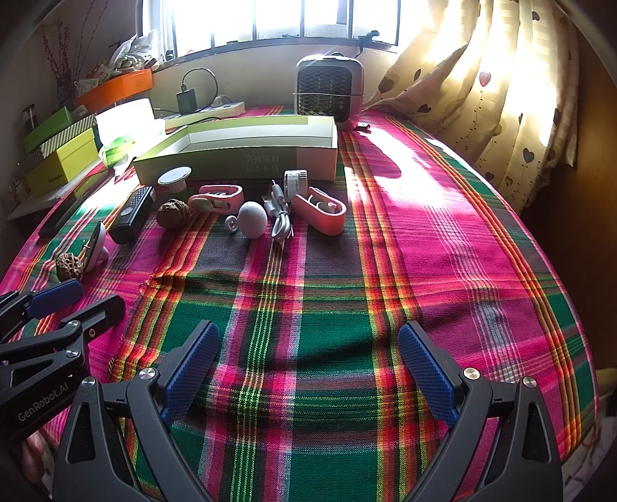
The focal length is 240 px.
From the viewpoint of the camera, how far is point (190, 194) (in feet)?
0.684

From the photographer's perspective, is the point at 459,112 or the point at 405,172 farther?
the point at 459,112

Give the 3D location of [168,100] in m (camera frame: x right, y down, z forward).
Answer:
(-0.465, -0.534, 0.569)

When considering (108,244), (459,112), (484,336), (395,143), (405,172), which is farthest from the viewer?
(459,112)

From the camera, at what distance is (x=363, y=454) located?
0.245 ft

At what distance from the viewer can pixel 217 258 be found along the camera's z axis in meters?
0.156

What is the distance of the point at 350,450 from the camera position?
7.6 cm

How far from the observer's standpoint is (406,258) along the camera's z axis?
154 mm

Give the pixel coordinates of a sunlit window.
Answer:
(269, 19)

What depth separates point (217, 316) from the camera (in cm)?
12.4

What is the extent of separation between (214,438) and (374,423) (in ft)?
0.235

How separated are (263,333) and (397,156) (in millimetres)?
287

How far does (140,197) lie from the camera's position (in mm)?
181

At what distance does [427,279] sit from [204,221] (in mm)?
177

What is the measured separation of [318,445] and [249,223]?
0.443 ft

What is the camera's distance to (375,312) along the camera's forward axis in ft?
0.414

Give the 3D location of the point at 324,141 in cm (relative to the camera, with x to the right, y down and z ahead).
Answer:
(2.6, -16.7, 30.9)

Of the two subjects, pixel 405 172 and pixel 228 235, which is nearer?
pixel 228 235
